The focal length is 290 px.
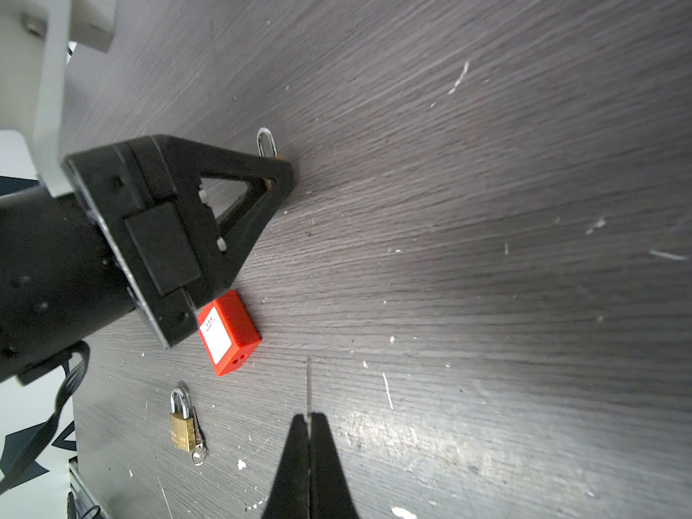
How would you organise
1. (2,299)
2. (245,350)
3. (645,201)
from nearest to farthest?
(2,299) → (645,201) → (245,350)

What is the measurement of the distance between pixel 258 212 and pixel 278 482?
0.380 ft

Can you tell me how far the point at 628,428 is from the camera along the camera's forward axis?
10.6 centimetres

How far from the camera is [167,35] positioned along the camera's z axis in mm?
259

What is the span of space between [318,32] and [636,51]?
5.40 inches

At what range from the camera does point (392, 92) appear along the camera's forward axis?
14.4cm

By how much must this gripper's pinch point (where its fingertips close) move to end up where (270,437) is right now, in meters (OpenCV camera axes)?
(-0.041, 0.066, 0.107)

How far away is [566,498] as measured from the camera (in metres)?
0.115

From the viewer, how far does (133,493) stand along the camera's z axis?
1.166ft

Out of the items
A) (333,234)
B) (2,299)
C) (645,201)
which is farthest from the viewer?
(333,234)

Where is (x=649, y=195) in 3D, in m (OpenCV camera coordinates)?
(0.092, -0.018, 0.102)

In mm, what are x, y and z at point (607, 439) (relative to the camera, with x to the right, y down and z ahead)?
(86, 56, 109)

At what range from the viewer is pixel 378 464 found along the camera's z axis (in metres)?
0.155

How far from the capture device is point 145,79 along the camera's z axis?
0.939 feet

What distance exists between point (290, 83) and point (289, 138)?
0.031 metres

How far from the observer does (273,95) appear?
186 millimetres

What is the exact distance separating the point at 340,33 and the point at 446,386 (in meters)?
0.175

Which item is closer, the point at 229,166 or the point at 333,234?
the point at 229,166

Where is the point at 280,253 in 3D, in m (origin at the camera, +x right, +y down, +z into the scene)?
(-0.045, -0.004, 0.188)

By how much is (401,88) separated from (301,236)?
90mm

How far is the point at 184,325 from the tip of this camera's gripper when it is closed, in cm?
5.7

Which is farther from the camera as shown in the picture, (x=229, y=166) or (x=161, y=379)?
(x=161, y=379)

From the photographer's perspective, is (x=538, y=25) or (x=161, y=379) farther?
(x=161, y=379)

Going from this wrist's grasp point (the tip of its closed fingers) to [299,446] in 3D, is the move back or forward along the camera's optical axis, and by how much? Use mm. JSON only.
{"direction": "back", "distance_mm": 18}

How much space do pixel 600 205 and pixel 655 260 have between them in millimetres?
21

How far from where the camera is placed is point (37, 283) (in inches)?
3.29

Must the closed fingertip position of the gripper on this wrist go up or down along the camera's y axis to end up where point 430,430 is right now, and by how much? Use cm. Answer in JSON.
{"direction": "down", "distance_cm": 2.3}
